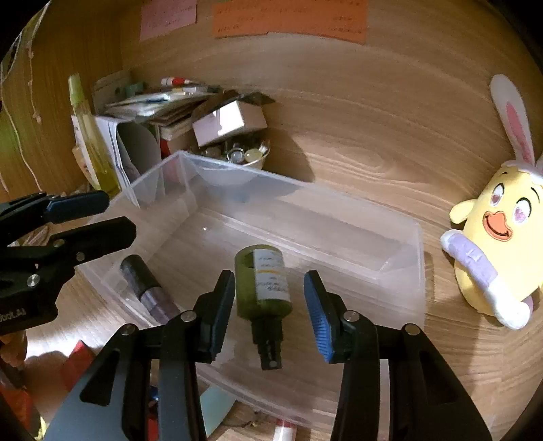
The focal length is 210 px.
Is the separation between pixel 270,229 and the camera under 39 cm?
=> Yep
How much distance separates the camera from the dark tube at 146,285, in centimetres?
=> 15.0 cm, roughly.
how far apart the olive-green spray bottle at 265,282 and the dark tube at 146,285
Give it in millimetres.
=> Around 101 mm, point to point.
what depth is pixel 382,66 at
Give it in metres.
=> 0.158 m or so.
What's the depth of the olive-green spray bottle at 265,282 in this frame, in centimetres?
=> I'd say 14.1 cm.
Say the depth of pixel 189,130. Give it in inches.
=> I'd say 9.5 in.
